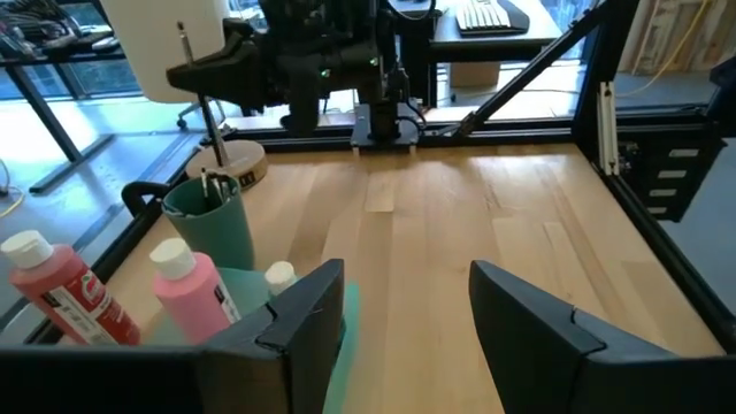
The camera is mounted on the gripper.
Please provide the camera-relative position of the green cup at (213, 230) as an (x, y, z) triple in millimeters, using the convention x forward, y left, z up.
(410, 175, -22)
